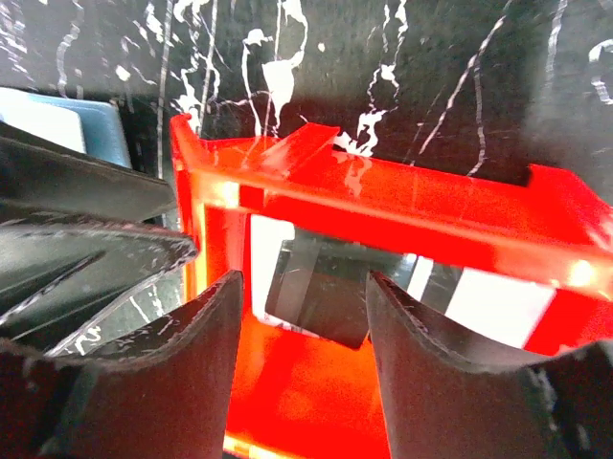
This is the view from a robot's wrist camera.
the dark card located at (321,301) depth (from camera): 19 cm
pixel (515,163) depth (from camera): 15 cm
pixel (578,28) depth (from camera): 12 cm
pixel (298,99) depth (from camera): 16 cm
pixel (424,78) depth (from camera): 14 cm
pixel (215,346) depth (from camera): 10 cm
